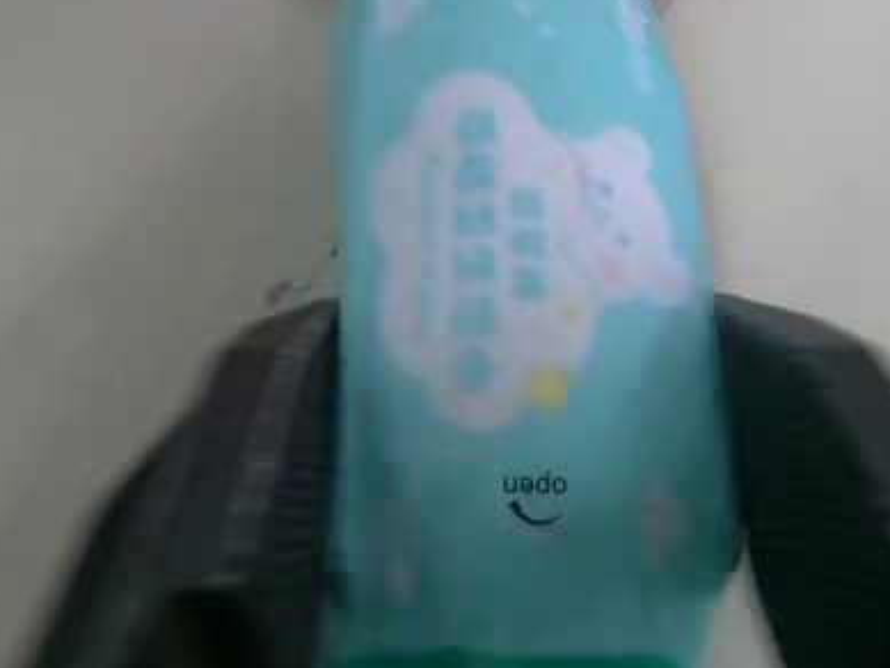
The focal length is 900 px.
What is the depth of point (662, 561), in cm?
8.3
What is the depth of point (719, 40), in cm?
13.4
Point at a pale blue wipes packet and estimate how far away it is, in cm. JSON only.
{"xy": [536, 509], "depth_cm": 8.3}
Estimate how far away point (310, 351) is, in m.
0.083
